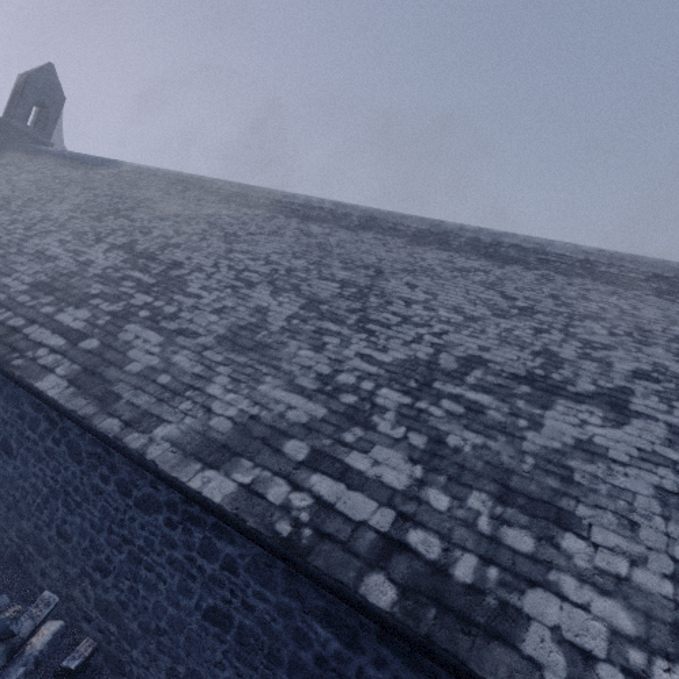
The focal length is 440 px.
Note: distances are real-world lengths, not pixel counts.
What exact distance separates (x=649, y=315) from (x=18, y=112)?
2633 cm

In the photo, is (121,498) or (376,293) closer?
(121,498)

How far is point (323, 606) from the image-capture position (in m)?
4.33

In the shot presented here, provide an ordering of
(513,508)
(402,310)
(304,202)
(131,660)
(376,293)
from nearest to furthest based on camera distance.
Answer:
(513,508)
(131,660)
(402,310)
(376,293)
(304,202)

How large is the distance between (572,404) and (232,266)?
7.48 m

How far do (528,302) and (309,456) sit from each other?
5.40 metres

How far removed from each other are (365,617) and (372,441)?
6.52ft

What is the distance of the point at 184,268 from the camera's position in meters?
9.95

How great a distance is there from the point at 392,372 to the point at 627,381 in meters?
3.43

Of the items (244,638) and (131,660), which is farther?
(131,660)

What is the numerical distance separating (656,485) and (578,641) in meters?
2.11

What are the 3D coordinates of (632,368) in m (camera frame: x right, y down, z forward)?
(4.46, 0.44, 6.48)

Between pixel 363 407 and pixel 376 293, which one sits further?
pixel 376 293

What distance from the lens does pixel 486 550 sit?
14.0 feet

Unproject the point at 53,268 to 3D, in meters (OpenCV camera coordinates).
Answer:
(-6.42, -1.59, 10.03)

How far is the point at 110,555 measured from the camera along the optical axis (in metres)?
5.69

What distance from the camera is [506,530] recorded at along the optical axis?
4440 millimetres

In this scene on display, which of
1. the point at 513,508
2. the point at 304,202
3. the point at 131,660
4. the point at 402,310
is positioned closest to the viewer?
the point at 513,508

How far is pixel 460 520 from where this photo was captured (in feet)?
14.9

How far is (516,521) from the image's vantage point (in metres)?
4.50

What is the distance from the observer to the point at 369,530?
14.9 feet

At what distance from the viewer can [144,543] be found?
216 inches

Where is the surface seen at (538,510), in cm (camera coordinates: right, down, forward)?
(214, 184, 459)
